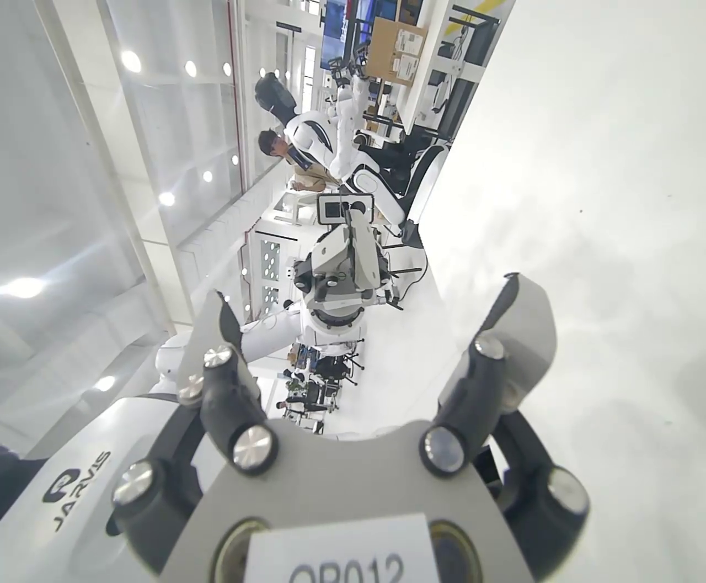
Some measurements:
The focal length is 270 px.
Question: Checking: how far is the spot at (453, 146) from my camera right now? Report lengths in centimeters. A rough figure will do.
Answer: around 46 cm

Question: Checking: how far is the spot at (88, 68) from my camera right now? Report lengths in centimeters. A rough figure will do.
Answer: around 266 cm

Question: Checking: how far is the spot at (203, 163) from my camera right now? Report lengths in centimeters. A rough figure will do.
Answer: around 450 cm

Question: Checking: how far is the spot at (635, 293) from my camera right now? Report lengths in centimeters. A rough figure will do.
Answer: around 15 cm

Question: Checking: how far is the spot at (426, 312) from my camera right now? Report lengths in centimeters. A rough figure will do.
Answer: around 220 cm

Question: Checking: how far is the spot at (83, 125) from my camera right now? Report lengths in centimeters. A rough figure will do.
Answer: around 286 cm

